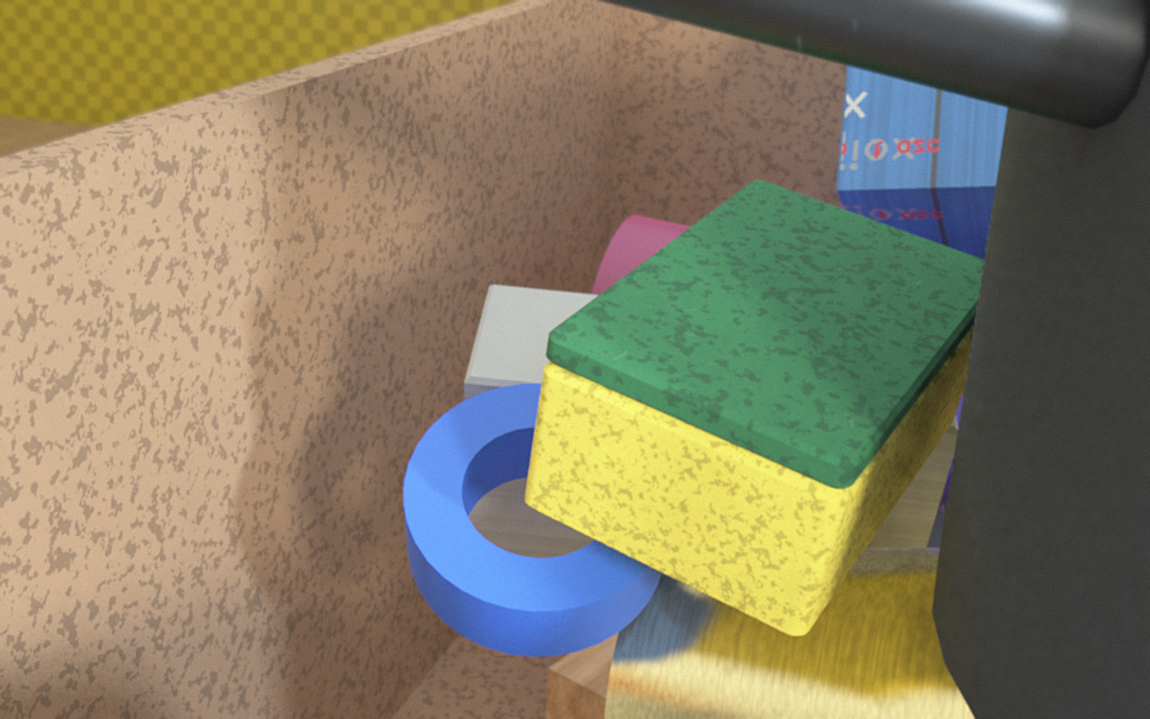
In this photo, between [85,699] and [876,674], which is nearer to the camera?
[876,674]

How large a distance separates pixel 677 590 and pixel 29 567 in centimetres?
12.9

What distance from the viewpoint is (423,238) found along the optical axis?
0.408m

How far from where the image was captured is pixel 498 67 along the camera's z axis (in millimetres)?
439

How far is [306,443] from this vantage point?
361 mm

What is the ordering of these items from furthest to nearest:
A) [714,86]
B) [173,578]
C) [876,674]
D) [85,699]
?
[714,86] → [173,578] → [85,699] → [876,674]

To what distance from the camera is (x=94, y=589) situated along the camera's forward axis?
28.4 cm

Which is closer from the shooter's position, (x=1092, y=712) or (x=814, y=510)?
(x=1092, y=712)

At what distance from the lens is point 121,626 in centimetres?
29.6

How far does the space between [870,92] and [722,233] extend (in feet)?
0.577

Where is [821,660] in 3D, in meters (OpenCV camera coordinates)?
(0.048, 0.058, 0.266)

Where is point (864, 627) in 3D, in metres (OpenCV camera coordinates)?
(0.056, 0.052, 0.267)

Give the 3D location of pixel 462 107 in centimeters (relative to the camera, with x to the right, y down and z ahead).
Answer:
(-3.4, -7.7, 41.8)

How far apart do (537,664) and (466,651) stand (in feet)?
0.086

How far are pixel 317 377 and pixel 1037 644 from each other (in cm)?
21.5

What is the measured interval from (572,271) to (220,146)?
26.1cm

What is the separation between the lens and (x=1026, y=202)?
0.198 m

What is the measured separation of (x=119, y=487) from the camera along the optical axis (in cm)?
28.6

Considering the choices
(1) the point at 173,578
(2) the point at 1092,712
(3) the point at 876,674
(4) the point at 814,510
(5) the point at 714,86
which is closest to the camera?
(2) the point at 1092,712

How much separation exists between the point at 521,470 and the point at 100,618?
0.094m

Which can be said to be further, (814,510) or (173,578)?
(173,578)

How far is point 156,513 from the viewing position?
11.84 inches

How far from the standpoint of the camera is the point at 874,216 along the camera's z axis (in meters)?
0.435
